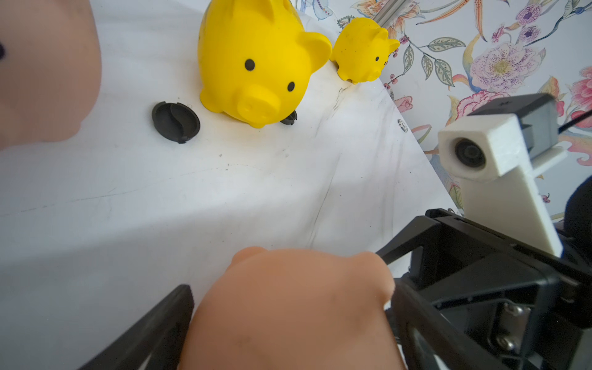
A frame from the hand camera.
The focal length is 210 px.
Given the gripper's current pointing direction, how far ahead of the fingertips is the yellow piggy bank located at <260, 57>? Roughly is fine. around 11 cm
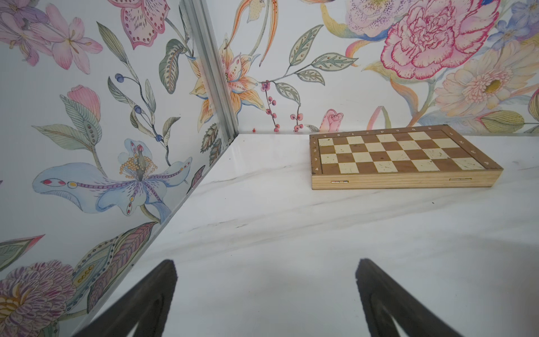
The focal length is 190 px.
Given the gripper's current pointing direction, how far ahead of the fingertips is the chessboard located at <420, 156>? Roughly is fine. around 19 cm
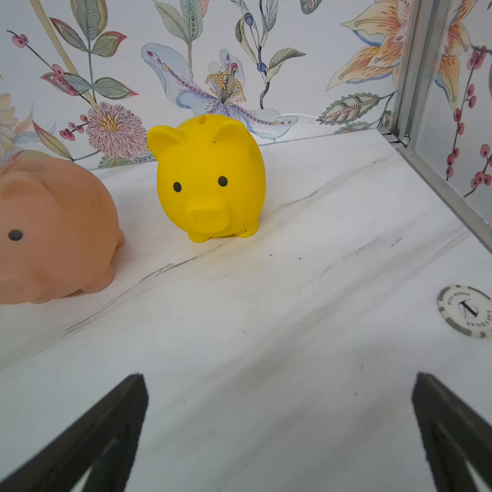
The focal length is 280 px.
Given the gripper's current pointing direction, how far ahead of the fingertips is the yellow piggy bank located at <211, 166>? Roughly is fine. around 15 cm
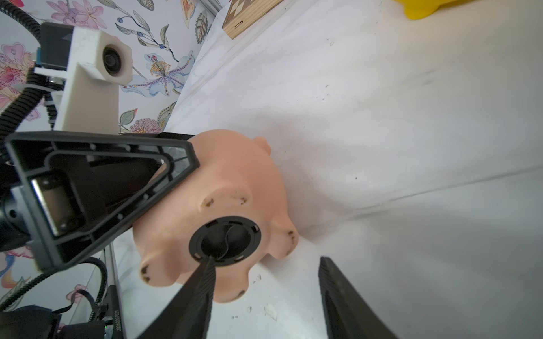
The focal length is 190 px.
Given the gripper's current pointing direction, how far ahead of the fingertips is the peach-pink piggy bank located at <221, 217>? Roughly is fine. around 2 cm
